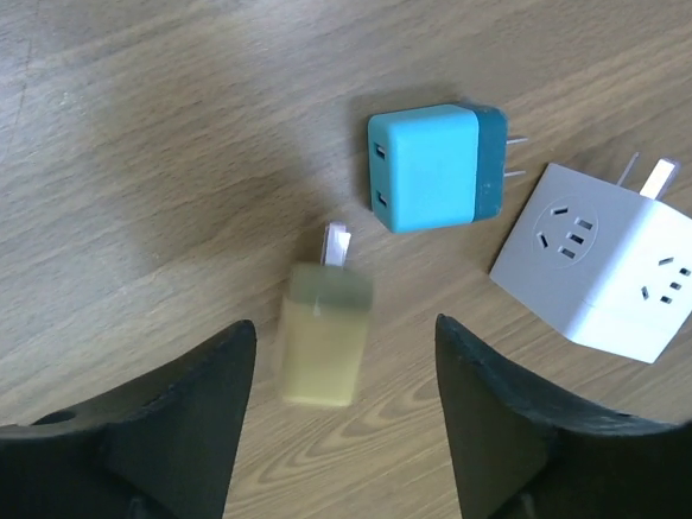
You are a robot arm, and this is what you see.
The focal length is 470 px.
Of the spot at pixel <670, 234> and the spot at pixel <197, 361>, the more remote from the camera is the spot at pixel <670, 234>.
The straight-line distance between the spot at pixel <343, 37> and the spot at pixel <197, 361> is 4.6 inches.
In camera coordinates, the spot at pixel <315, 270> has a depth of 6.9 inches.
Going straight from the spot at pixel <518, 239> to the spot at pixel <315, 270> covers 3.8 inches.
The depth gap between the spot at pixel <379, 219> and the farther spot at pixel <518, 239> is 1.1 inches.
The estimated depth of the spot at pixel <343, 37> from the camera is 6.3 inches.
